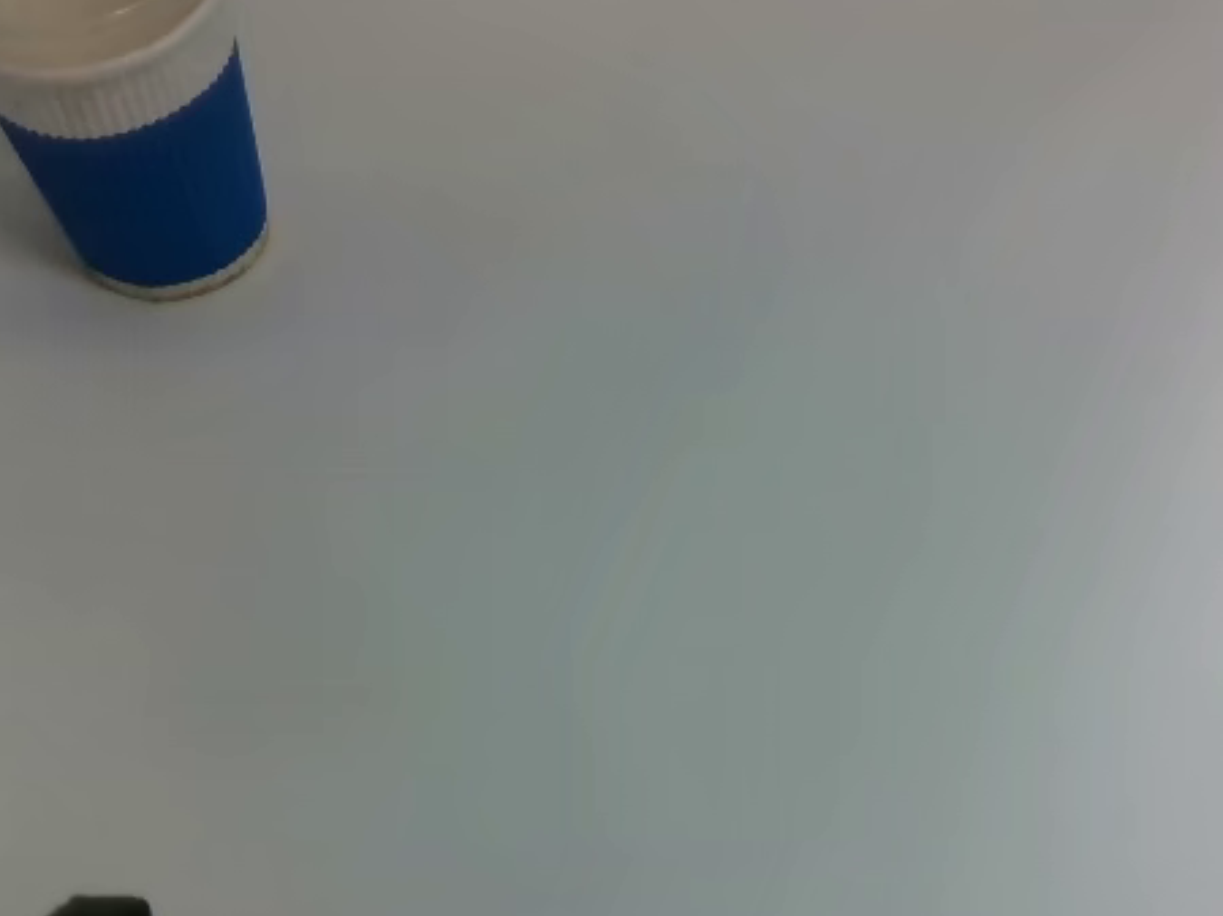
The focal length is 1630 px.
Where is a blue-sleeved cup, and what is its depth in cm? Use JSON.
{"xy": [107, 72], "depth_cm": 41.1}
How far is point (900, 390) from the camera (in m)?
0.46
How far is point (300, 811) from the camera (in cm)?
38.7
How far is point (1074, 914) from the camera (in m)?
0.37
